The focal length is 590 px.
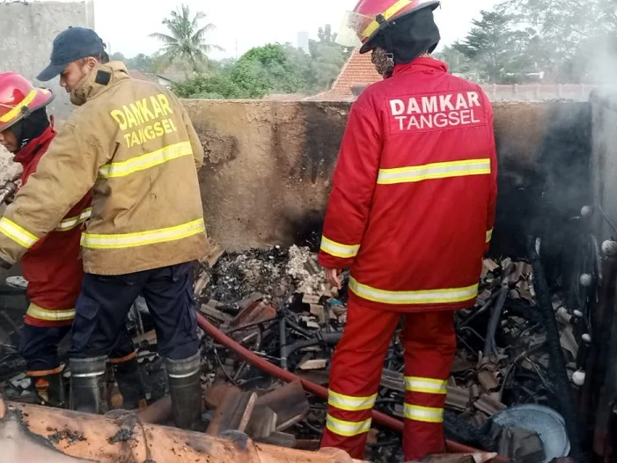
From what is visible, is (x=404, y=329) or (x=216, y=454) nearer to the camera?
(x=216, y=454)

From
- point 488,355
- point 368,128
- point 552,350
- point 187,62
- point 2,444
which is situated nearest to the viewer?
point 2,444

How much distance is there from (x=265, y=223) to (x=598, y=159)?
2.66m

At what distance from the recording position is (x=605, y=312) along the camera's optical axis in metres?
2.71

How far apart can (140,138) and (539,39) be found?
881 cm

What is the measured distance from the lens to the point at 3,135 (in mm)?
3284

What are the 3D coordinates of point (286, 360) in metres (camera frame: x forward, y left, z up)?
(4.04, 0.15, -0.88)

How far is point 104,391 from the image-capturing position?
334 cm

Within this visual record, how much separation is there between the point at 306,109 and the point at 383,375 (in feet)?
7.38

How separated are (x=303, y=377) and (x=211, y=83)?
36.3 m

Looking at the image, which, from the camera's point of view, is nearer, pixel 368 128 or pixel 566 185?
pixel 368 128

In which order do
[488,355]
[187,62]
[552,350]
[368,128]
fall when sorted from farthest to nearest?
[187,62] > [488,355] > [552,350] > [368,128]

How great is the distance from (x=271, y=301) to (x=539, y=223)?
225 cm

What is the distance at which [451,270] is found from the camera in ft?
9.32

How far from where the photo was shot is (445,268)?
9.27 ft

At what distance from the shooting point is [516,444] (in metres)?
2.95

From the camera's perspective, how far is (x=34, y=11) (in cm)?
507

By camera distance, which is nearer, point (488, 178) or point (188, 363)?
point (488, 178)

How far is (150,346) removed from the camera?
4366 mm

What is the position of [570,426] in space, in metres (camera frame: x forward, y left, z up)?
(2.89, -1.27, -0.94)

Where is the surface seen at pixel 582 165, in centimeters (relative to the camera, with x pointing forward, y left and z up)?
(454, -208, 50)

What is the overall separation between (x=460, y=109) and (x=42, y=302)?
97.9 inches

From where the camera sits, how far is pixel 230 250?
537 cm
